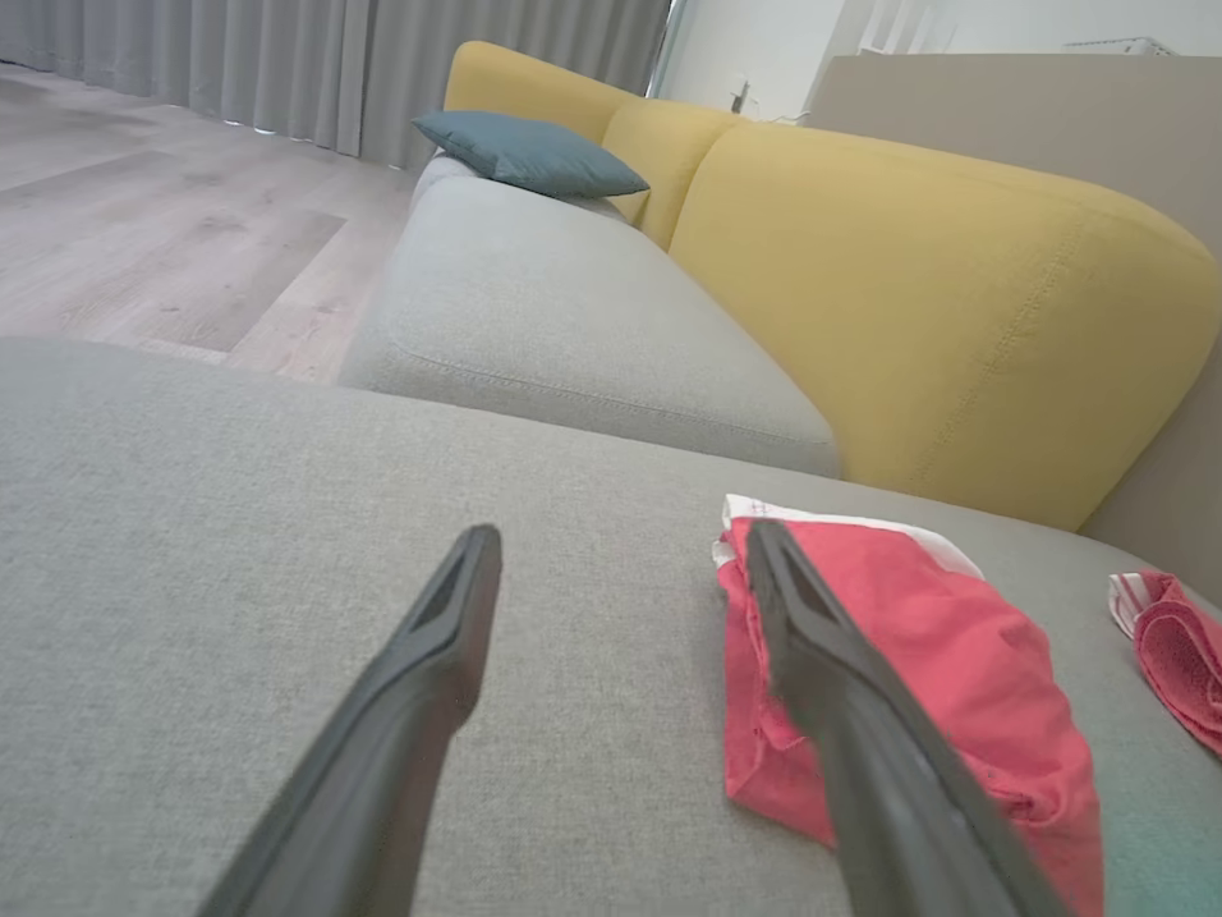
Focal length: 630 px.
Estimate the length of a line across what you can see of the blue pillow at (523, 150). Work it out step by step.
Physical size ≈ 65.8 cm
Opposite edges: (416, 119), (648, 188)
Apparent size = √((648 - 416)² + (188 - 119)²) = 242 px
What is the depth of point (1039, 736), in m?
0.228
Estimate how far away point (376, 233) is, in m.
2.094
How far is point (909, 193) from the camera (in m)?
0.797
